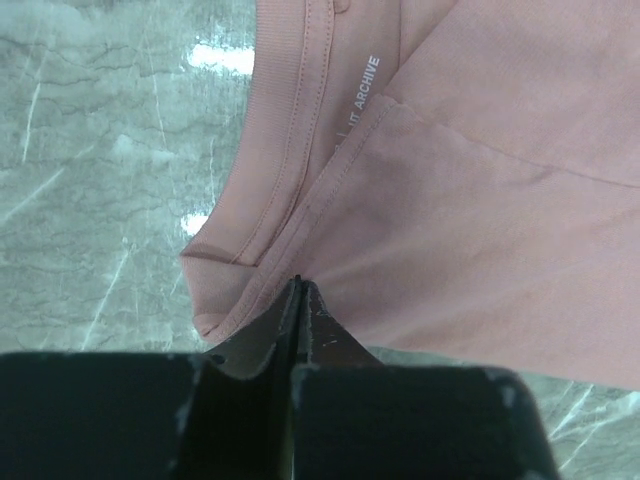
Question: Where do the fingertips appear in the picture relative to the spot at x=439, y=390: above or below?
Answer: In the picture, the fingertips are above the spot at x=439, y=390.

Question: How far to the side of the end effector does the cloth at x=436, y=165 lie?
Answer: The off-center distance of the cloth at x=436, y=165 from the gripper centerline is 50 mm to the right.

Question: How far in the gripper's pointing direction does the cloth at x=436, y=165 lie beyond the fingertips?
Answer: In the gripper's forward direction, the gap from the tips to the cloth at x=436, y=165 measures 35 mm.

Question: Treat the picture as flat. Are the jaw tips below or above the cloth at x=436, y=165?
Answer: In the picture, the jaw tips are below the cloth at x=436, y=165.

